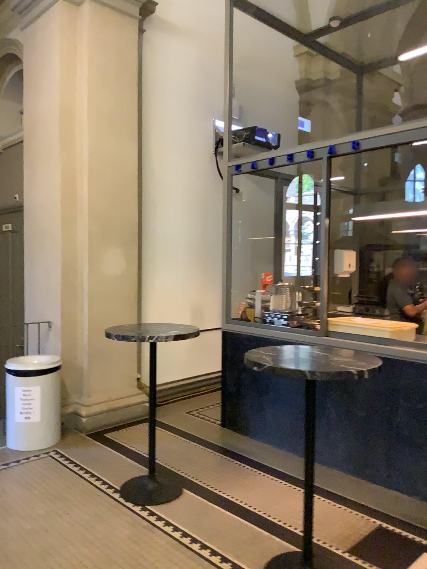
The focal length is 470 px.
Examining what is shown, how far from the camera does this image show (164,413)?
4793 mm

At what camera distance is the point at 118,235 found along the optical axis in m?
4.64

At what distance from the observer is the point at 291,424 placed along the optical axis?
3.91 m

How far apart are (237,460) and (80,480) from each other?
1.20 m

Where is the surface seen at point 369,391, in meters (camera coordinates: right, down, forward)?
(1.13, 0.81, 3.40)

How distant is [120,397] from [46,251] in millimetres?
1592

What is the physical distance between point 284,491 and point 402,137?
8.34ft

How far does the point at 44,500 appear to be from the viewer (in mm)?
3086

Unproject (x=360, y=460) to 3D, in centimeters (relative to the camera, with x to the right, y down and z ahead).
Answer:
(108, 134, 347)

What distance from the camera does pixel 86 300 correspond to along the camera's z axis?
14.5 feet

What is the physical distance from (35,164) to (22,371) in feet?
6.66

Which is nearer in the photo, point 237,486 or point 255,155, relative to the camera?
point 237,486

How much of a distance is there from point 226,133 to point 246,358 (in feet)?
9.02

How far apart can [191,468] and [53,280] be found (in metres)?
2.17

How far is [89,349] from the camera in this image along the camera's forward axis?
4.45m

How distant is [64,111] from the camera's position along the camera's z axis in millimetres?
4477

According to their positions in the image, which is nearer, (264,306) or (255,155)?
(255,155)

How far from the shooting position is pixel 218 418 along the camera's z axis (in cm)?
468

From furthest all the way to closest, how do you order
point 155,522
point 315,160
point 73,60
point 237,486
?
point 73,60
point 315,160
point 237,486
point 155,522

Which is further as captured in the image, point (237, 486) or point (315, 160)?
point (315, 160)

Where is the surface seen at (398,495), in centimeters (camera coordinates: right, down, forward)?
(125, 146, 318)

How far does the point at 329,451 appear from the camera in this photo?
11.9 feet

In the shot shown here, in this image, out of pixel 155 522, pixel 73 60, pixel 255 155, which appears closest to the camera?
pixel 155 522
